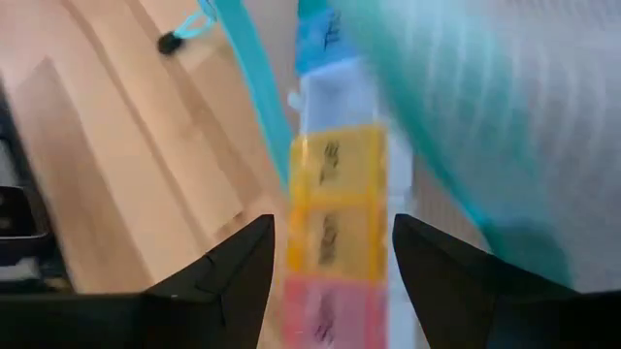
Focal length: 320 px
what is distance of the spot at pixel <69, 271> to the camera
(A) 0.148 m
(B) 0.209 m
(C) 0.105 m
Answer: B
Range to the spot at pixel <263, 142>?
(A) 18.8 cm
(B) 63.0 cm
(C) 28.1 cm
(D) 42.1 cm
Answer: A
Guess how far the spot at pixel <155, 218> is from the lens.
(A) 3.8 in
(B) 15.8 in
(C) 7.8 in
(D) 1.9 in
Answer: C
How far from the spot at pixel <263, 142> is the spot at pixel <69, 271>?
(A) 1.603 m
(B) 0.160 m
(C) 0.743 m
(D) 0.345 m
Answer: B
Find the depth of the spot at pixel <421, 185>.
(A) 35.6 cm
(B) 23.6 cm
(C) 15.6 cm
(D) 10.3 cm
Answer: C
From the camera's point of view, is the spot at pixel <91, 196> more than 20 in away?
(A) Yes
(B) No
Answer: B
